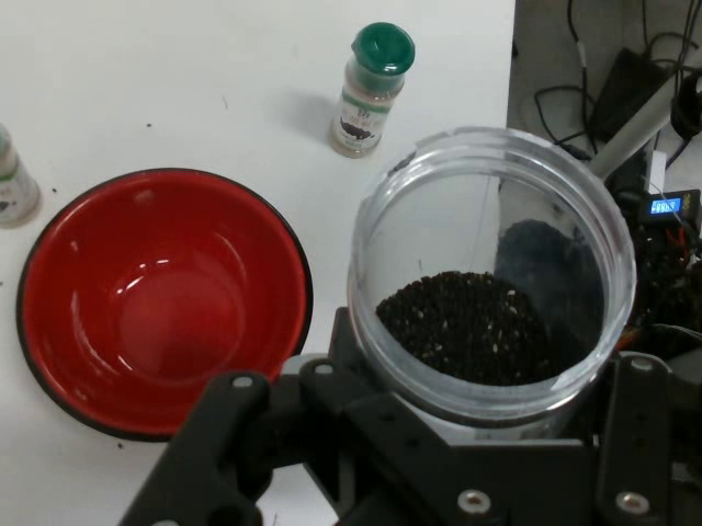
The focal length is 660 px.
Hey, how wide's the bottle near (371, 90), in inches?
~1.3 inches
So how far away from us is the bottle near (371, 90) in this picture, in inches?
~16.0 inches
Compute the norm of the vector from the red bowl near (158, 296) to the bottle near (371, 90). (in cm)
~18.4 centimeters
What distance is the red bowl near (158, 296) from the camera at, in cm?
~41.6 centimeters
